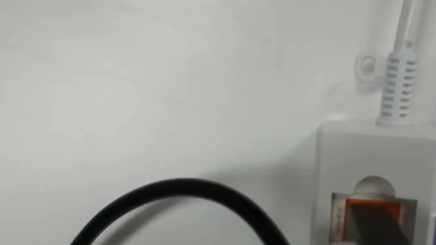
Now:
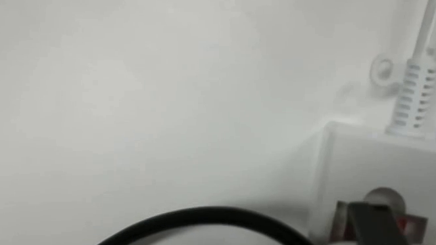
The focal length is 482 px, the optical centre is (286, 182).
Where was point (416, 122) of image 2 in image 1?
[402, 112]
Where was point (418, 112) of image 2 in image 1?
[402, 102]
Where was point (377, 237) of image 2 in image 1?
on the gripper
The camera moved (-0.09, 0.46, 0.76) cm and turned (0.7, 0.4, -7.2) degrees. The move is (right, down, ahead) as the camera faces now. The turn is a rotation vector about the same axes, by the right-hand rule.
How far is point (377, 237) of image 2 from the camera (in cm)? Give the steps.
Match in image 1: it moves with the camera, so can't triangulate
Depth by eye ≈ 14.1 cm
